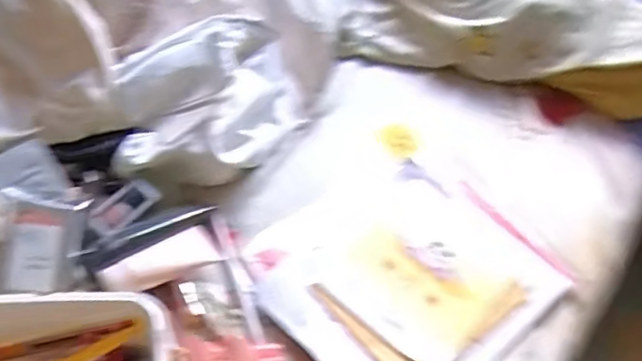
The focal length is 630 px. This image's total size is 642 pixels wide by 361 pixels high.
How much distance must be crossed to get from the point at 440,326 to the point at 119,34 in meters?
0.466

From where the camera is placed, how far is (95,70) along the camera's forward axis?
2.116 feet

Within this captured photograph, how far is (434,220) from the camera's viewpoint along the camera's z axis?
706 millimetres

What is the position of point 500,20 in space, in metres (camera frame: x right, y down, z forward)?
(0.220, -0.202, 0.862)

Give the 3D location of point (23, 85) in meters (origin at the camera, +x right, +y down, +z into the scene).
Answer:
(-0.320, -0.102, 0.641)

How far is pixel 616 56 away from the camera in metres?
0.859

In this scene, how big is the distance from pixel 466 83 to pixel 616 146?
202mm

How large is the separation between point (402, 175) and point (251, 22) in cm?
25.3

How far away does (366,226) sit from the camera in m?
0.690

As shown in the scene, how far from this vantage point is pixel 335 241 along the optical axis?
0.672 meters

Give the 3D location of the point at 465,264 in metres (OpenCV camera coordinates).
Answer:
(0.145, 0.090, 0.688)

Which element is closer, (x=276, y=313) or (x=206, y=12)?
(x=276, y=313)

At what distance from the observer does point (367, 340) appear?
605 mm

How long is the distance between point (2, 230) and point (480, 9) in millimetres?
647

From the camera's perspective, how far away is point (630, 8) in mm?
876

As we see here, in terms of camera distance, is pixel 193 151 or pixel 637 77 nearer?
pixel 193 151

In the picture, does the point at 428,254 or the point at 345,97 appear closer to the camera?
the point at 428,254

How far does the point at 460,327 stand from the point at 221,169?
0.966 feet

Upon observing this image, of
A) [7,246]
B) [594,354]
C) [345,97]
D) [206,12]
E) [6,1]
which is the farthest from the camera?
[594,354]

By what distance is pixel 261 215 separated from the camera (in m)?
0.691

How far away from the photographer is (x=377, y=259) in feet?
2.191

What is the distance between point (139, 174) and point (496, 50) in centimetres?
49.1

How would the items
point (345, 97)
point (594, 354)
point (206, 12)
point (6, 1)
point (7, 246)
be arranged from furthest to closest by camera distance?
point (594, 354) > point (345, 97) > point (206, 12) > point (6, 1) > point (7, 246)
